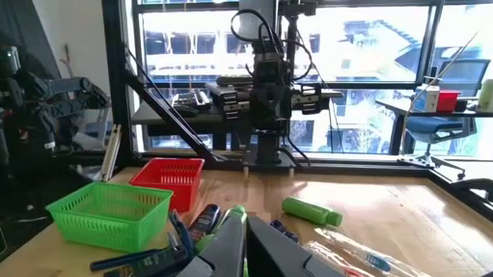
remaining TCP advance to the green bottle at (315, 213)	355 millimetres.
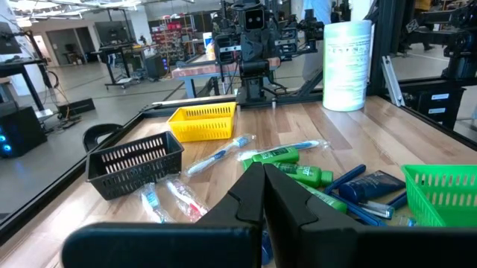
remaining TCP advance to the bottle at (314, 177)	216 millimetres.
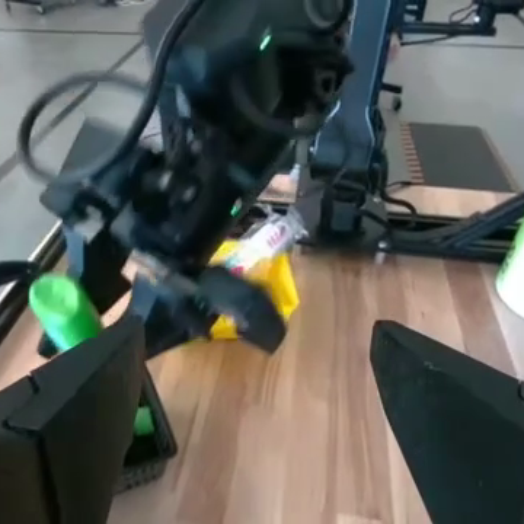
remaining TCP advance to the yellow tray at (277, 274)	401 millimetres.
